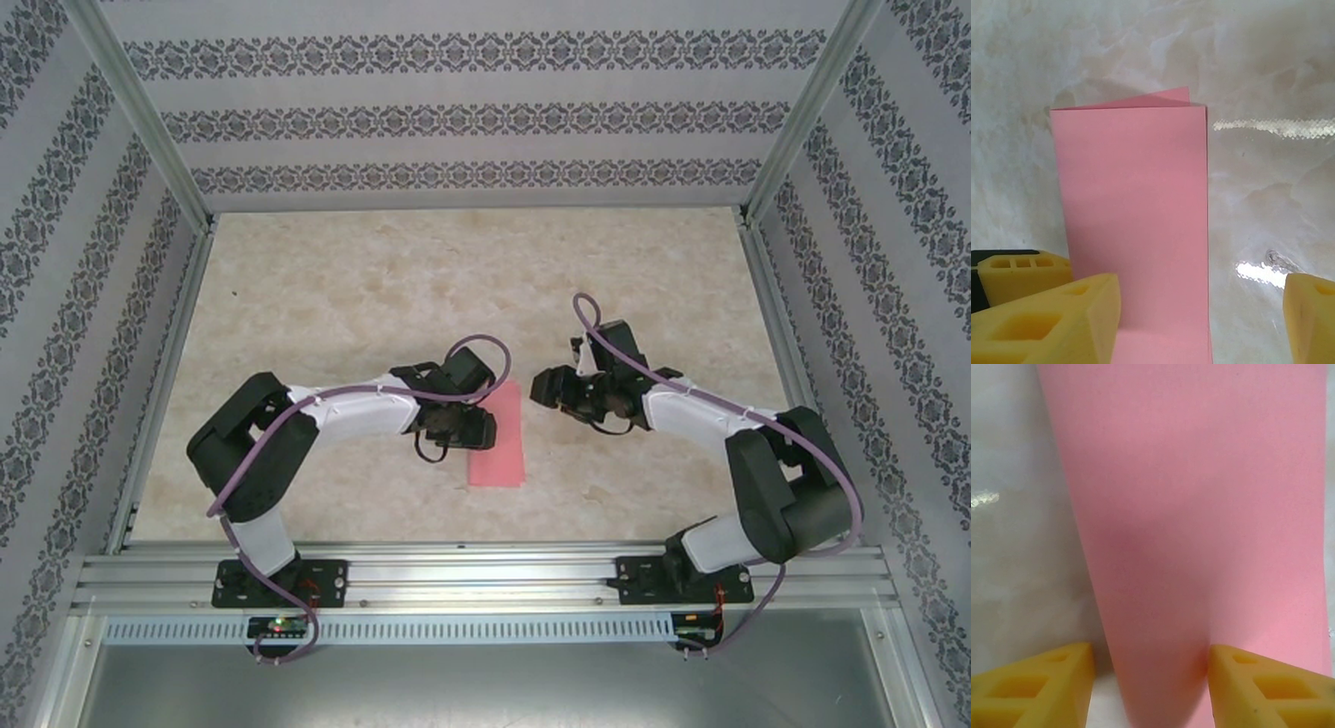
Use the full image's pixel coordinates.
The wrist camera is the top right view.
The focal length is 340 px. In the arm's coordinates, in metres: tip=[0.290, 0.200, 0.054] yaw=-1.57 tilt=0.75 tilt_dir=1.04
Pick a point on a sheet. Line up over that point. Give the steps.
Sheet: pixel (1135, 202)
Where the gripper would land: (1277, 244)
Offset right in the image: about -0.078 m
Offset up in the image: about 0.007 m
Image right, in the arm's axes = (cos(yaw), sin(yaw)) = (cos(-1.57), sin(-1.57)) = (0.001, -1.000)
Image up, in the arm's axes = (-sin(yaw), cos(yaw)) = (1.000, 0.001)
Move = offset right * image right + offset up * image up = -0.078 * (0.001, -1.000) + 0.007 * (1.000, 0.001) = (0.007, 0.078) m
New position = tip + move = (0.290, 0.200) + (0.007, 0.078) = (0.297, 0.278) m
Distance to move = sqrt(0.007^2 + 0.078^2) = 0.078 m
Lined up to begin with (within 0.02 m)? 0.078 >= 0.02, so no
